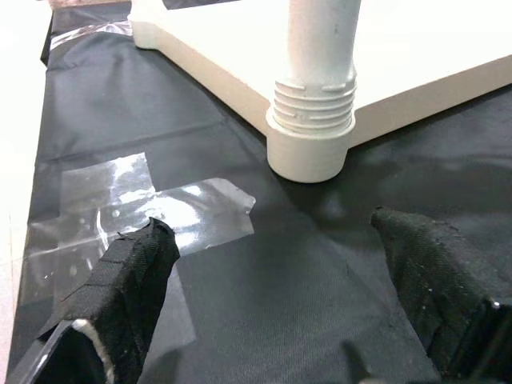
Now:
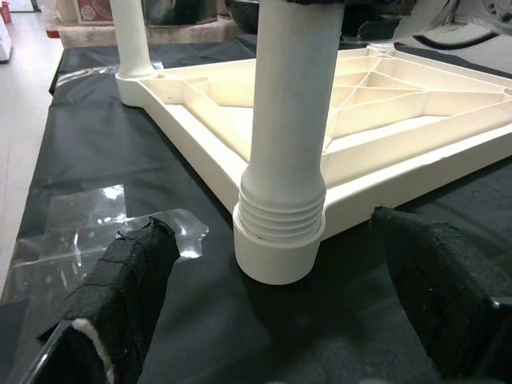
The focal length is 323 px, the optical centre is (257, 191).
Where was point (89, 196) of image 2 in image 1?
[106, 168]
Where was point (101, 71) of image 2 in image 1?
[99, 29]
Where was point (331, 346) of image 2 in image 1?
hidden
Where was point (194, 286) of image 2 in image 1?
[250, 270]
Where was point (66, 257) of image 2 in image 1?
[90, 242]
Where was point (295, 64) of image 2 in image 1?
out of view
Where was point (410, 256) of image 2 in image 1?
on the gripper
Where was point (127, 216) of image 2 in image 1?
[155, 189]
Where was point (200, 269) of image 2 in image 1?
[254, 248]
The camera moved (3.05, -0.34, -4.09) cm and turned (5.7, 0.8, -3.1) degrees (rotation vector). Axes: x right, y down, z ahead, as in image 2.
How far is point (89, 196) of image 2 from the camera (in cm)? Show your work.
Match in image 1: (106, 168)
Lens distortion: small
With the camera's turn undone = (106, 168) rotated by (-5.7, -0.8, 3.1) degrees = (102, 192)
Shift in x = 102 − 89 = 13 px
Pixels from centre = 102 − 257 = -155 px
Depth = (focal length × move right − pixels from centre × move ahead) ÷ shift = (323 × 3.05 − (-155) × (-4.09)) ÷ 13 = (985.15 − 633.95) ÷ 13 = 351.2 ÷ 13 = 27.0 cm
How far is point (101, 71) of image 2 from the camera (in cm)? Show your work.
Match in image 1: (99, 29)
Lens distortion: small
With the camera's turn undone = (99, 29) rotated by (-5.7, -0.8, 3.1) degrees = (108, 59)
Shift in y = 59 − 71 = -12 px
Pixels from centre = 59 − 191 = -132 px
Depth = (focal length × move down − pixels from centre × move ahead) ÷ shift = (323 × (-0.34) − (-132) × (-4.09)) ÷ (-12) = (-109.82 − 539.88) ÷ (-12) = -649.7 ÷ (-12) = 54.1 cm
